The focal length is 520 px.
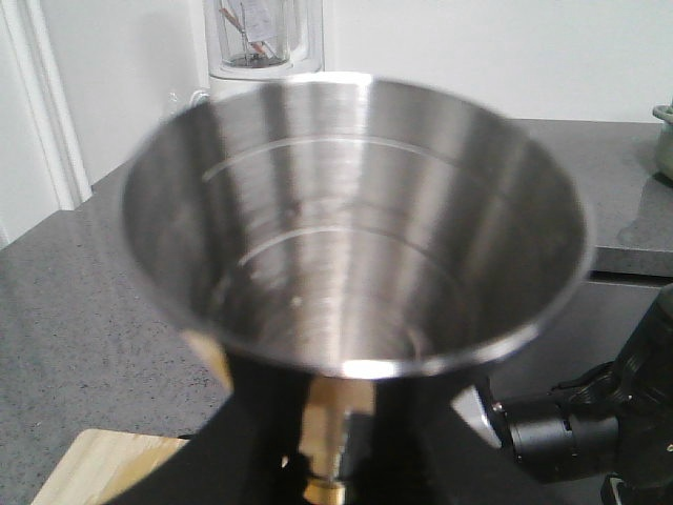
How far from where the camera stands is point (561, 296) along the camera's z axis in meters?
0.074

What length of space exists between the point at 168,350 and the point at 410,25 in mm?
877

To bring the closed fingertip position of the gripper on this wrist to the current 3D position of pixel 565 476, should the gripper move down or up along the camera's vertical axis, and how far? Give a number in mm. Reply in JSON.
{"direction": "down", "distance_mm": 125}

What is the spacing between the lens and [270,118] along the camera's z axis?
0.106m

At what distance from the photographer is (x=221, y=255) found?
0.109m

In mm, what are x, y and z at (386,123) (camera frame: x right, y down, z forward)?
(11, -23, 112)

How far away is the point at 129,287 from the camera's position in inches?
25.28

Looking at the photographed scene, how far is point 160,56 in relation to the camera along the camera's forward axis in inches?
41.51

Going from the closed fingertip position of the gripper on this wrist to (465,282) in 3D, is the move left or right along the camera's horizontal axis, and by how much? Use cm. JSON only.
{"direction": "right", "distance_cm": 2.9}

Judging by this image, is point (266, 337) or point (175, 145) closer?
point (175, 145)

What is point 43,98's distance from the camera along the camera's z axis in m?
0.754

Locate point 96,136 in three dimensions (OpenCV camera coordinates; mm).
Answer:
(-414, -163, 897)

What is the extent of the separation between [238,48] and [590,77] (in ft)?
2.464

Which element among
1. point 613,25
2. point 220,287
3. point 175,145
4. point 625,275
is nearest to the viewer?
point 175,145

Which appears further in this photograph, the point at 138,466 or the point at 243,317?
the point at 138,466

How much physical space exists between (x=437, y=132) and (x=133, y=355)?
1.669 feet

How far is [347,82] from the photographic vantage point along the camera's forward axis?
10.7cm

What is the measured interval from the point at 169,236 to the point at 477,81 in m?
1.176

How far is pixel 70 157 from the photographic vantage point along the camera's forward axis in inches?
32.39

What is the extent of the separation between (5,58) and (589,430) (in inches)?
31.03

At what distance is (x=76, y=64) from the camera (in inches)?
32.62

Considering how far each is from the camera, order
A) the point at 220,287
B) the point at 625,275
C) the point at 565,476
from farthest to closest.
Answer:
the point at 625,275
the point at 565,476
the point at 220,287

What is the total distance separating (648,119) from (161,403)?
116.3cm

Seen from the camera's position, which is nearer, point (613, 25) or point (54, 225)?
point (54, 225)

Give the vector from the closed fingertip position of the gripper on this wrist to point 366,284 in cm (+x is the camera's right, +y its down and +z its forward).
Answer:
(0.8, -2.0, 1.4)

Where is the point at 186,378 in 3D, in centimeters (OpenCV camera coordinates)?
(-14.7, 14.3, 50.9)

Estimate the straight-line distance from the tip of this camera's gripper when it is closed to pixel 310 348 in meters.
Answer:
0.021
